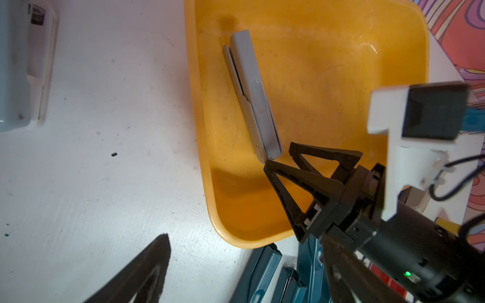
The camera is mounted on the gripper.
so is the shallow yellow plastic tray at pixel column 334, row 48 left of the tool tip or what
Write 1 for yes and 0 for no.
0
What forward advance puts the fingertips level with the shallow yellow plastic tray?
25 centimetres.
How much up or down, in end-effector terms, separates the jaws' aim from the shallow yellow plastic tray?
10 centimetres up.
